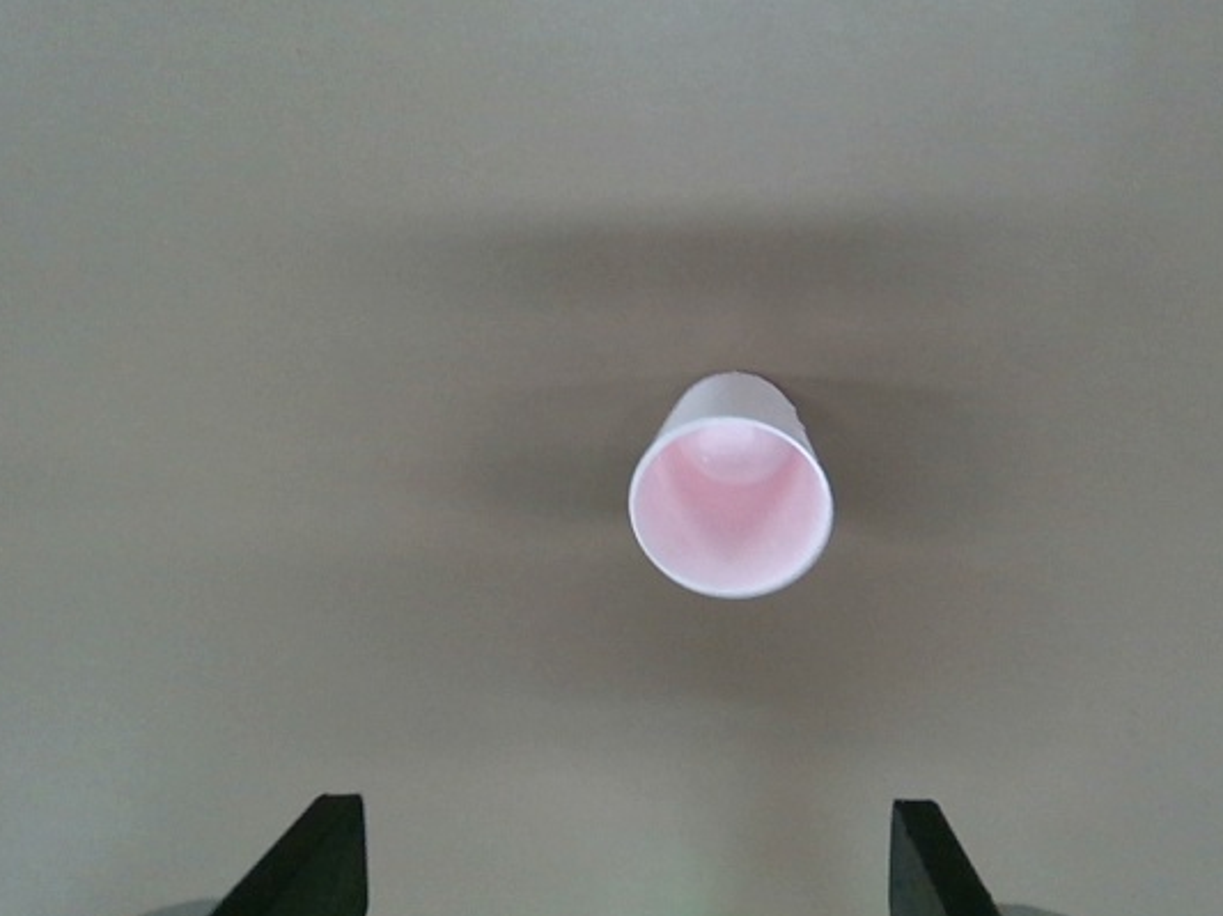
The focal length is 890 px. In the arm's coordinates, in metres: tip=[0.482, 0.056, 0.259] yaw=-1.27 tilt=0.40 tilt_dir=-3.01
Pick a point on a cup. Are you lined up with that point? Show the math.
Cup: pixel (756, 471)
Where the gripper would land: (697, 404)
Offset right in the picture: about 0.023 m
Offset up in the picture: about -0.054 m
Picture right, in the arm's axes = (cos(yaw), sin(yaw)) = (cos(-1.27), sin(-1.27)) = (0.296, -0.955)
Picture up, in the arm's axes = (-sin(yaw), cos(yaw)) = (0.955, 0.296)
Move = offset right * picture right + offset up * picture up = 0.023 * (0.296, -0.955) + (-0.054) * (0.955, 0.296) = (-0.045, -0.038) m
New position = tip + move = (0.482, 0.056) + (-0.045, -0.038) = (0.437, 0.018) m
Distance to move = sqrt((-0.045)^2 + (-0.038)^2) = 0.059 m
Lined up (within 0.02 m)? 0.059 >= 0.02, so no
